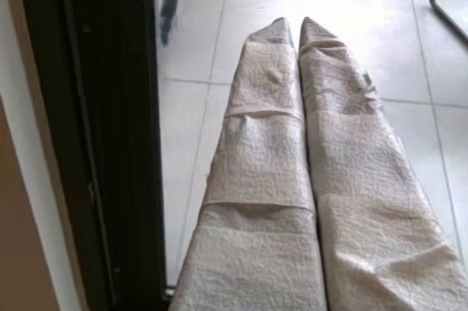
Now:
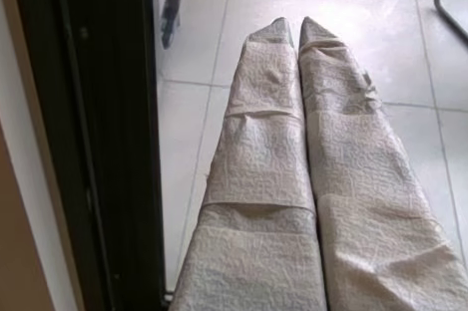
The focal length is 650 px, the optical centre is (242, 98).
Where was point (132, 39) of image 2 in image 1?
[133, 33]
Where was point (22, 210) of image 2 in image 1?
[26, 203]
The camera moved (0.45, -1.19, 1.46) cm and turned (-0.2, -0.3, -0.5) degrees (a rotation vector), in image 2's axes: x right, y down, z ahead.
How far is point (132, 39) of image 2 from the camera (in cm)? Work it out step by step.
Match in image 1: (133, 33)
Lens distortion: small
Without the rotation = (133, 33) rotated by (0.2, 0.3, 0.5) degrees = (137, 30)
Parallax in y = 30 - 39 = -9 px, too small to triangulate
Depth ~ 74.6 cm
